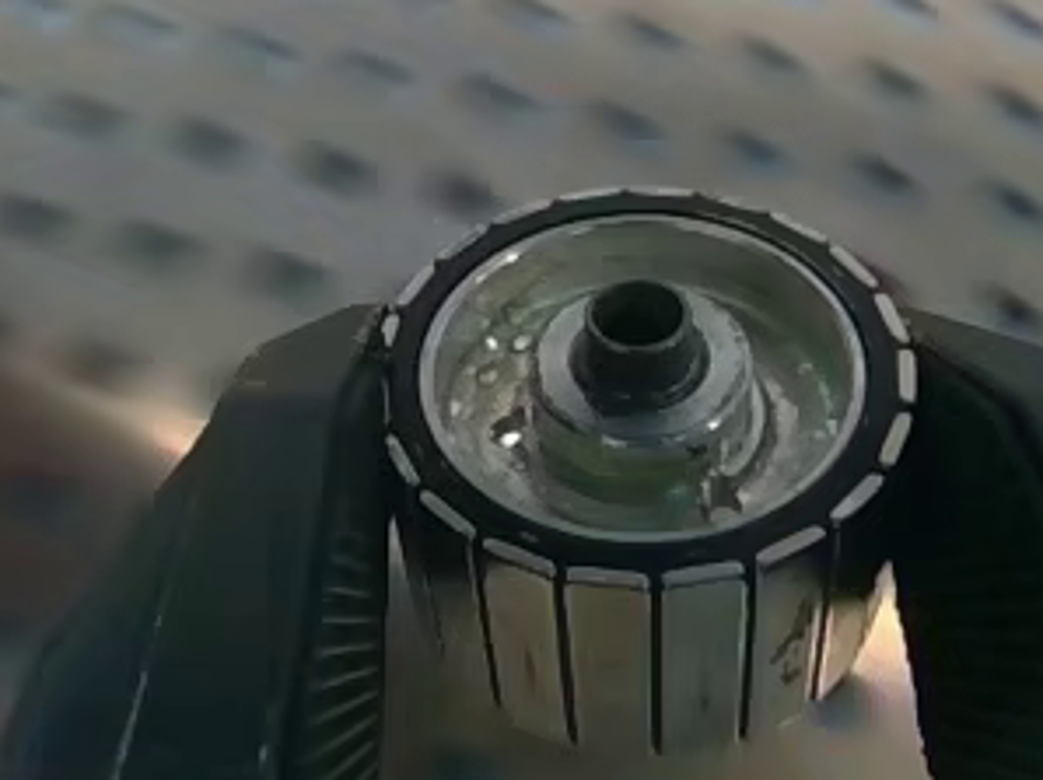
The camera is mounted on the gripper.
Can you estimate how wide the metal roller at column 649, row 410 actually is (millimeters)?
roughly 30mm

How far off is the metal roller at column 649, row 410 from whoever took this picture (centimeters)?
roughly 8.6cm

